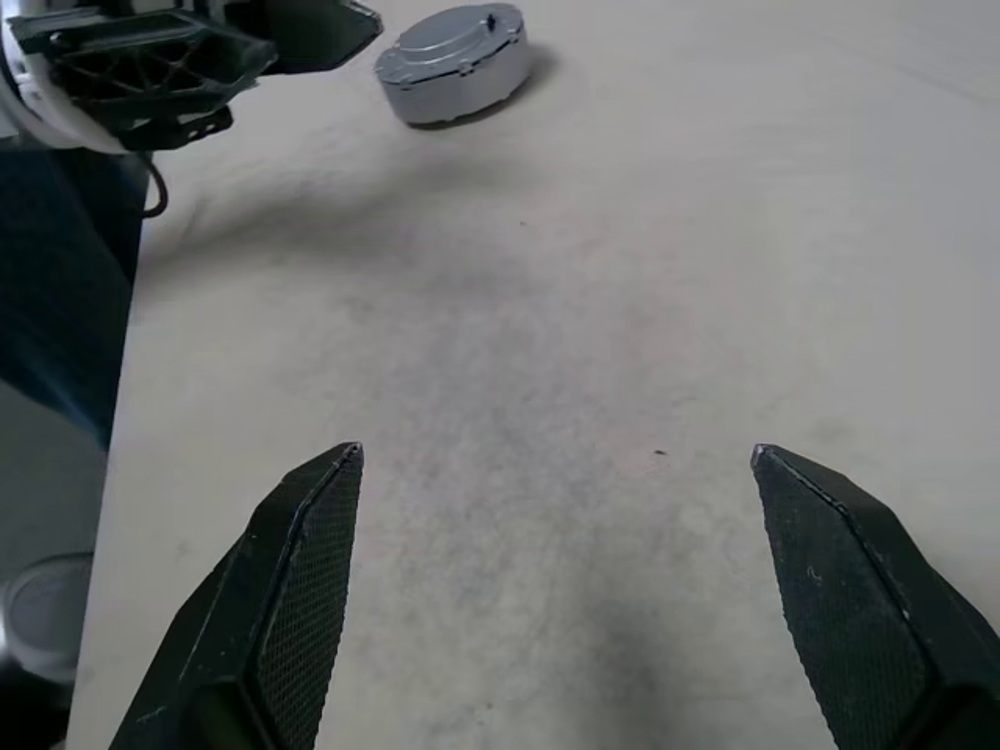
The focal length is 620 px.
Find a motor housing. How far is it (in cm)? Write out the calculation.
Position in the image: (453, 66)
Edge pixels: (381, 88), (526, 40)
Size in the image = √((526 − 381)² + (88 − 40)²) = 153 px
Actual size ≈ 7.8 cm
Depth = focal length × actual size ÷ size in the image = 620 × 7.8 ÷ 153 = 31.6 cm
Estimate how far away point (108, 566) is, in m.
0.20
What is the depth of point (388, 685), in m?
0.14
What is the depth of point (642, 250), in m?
0.21
